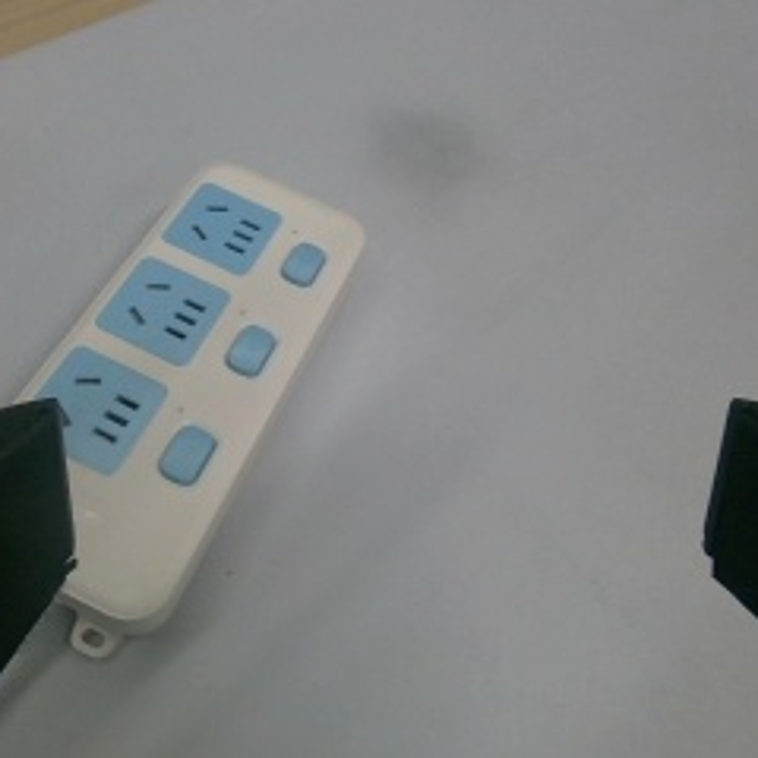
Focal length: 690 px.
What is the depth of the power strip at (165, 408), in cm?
21.8
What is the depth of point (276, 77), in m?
0.341
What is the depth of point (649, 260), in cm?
32.2
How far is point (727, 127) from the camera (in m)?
0.380
